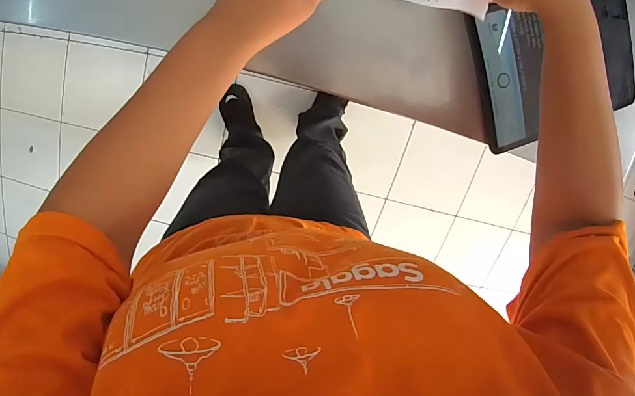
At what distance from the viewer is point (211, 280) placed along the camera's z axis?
0.23 metres

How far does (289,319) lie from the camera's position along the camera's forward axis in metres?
0.22

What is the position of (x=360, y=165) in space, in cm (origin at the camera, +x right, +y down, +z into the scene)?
(14.9, -11.2, 137.7)

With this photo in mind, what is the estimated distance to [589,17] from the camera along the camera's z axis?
240 mm

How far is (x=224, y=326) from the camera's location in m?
0.20

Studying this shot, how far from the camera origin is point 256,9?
0.29m

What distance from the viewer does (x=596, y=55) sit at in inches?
9.97

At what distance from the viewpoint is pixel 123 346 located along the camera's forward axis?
17.9 centimetres

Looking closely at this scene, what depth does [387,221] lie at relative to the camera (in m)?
1.45

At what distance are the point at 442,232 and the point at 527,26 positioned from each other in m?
1.20

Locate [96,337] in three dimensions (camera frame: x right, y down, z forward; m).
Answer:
(-0.122, 0.082, 0.191)

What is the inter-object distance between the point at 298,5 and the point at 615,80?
1.305 ft

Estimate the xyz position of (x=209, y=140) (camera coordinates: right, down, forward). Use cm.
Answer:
(-32.6, -17.3, 117.5)

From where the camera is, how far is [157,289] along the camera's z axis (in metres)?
0.21
